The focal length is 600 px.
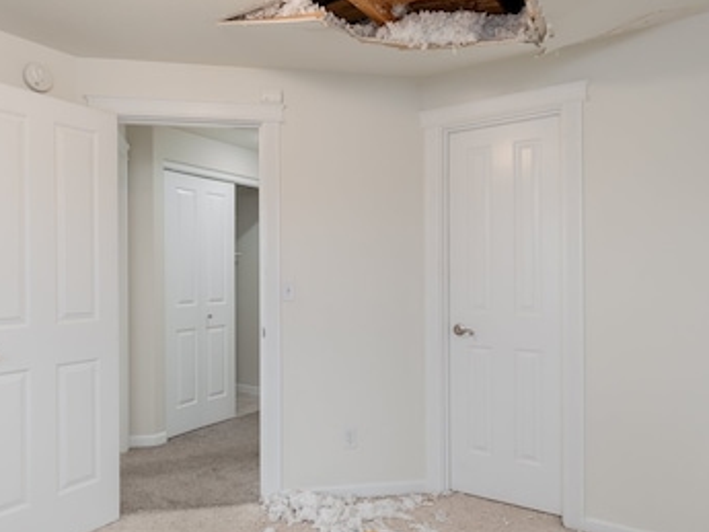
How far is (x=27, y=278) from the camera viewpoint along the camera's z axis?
7.82 ft

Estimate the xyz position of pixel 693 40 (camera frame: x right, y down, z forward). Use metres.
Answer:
(1.36, -0.91, 2.53)

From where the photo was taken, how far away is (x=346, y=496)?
3093 millimetres

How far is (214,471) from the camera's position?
11.4ft

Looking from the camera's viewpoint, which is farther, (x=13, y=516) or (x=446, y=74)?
(x=446, y=74)

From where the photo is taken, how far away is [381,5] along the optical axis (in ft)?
7.82

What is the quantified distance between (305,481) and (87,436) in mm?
1095

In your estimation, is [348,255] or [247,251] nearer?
[348,255]

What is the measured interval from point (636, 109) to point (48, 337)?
2693 mm

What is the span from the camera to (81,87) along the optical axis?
9.23ft

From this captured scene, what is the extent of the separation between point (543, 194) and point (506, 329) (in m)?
0.70

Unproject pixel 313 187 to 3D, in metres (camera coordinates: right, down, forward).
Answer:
(-0.22, -0.40, 3.09)

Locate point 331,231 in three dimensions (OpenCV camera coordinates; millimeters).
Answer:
(-125, -180, 3113)

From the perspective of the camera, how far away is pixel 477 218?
10.4ft

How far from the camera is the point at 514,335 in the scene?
10.1ft

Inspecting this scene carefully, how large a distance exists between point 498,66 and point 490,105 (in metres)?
0.19

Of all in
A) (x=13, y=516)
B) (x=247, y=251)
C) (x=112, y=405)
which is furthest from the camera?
(x=247, y=251)

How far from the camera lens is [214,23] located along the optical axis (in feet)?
8.02

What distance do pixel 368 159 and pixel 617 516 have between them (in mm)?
2033

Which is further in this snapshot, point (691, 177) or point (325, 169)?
point (325, 169)

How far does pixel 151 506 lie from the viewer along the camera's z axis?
9.66 ft

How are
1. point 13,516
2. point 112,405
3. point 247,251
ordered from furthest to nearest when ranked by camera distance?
point 247,251 > point 112,405 > point 13,516

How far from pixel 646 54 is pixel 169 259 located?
10.3ft
